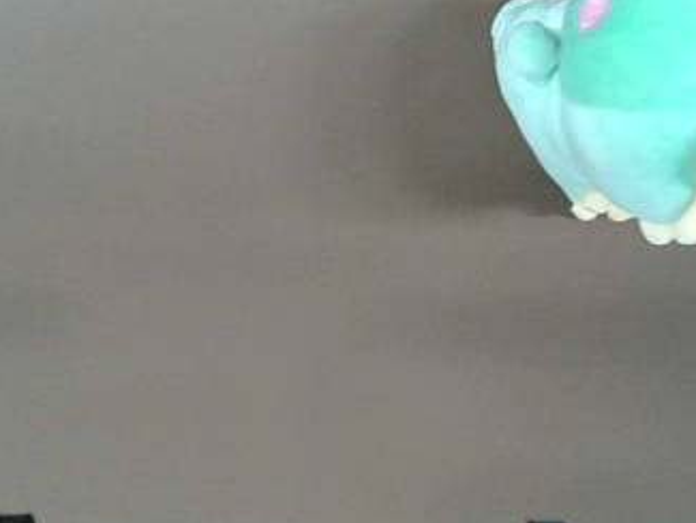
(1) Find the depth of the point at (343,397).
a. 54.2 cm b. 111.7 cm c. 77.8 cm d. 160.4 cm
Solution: a
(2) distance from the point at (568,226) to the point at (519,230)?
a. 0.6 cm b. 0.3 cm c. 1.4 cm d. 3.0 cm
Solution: d
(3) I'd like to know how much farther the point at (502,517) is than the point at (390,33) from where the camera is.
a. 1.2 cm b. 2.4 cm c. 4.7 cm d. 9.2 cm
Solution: d
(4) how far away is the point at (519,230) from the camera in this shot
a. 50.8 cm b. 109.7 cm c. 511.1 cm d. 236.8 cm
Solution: a
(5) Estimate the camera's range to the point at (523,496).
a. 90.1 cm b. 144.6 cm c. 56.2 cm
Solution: c
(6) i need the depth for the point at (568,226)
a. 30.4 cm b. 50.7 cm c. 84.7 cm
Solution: b
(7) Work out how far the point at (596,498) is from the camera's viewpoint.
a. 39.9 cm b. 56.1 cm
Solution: b
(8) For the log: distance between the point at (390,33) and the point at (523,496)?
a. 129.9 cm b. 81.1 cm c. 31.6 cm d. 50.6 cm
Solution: c
